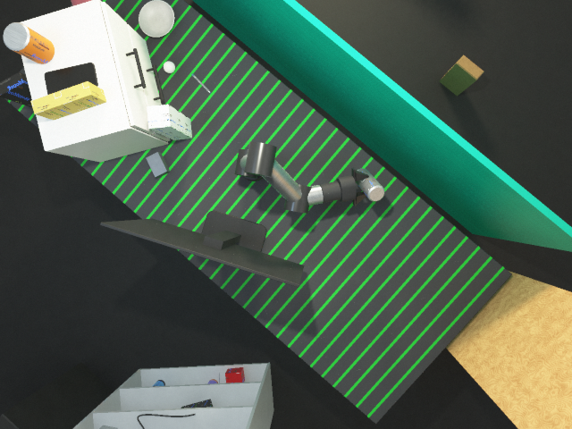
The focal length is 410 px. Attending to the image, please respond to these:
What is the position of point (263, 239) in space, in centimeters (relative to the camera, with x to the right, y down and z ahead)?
(-7.9, 8.5, 142.6)

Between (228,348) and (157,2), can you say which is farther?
(228,348)

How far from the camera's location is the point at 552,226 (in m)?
1.14

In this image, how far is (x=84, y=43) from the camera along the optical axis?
46.05 inches

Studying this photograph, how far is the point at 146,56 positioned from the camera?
4.636ft

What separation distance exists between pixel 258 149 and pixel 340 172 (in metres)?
0.45

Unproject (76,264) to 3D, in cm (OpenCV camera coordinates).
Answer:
(-109.2, 26.3, 214.8)

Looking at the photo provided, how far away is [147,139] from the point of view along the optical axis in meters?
1.33

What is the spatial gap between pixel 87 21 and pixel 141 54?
0.727 ft

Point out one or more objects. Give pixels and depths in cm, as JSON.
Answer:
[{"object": "box", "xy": [69, 101], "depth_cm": 109.2}, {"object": "phone", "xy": [70, 77], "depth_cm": 116.6}, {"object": "can", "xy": [371, 187], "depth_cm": 120.1}]

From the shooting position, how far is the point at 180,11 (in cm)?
144.5

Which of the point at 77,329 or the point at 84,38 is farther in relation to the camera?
the point at 77,329

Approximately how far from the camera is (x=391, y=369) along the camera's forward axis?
140.9 centimetres

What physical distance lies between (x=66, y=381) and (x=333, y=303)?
1426mm

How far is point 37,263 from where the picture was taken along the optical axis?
7.103 feet

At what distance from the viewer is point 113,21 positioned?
3.932 feet

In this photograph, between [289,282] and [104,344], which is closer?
[289,282]

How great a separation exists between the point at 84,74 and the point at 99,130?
0.16 m
